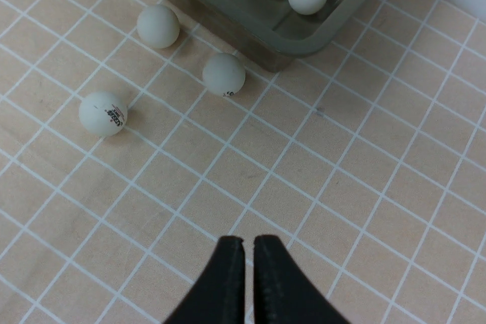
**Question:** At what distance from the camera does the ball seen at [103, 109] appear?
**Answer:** Roughly 38 centimeters.

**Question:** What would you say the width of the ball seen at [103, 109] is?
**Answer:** Roughly 4 centimeters.

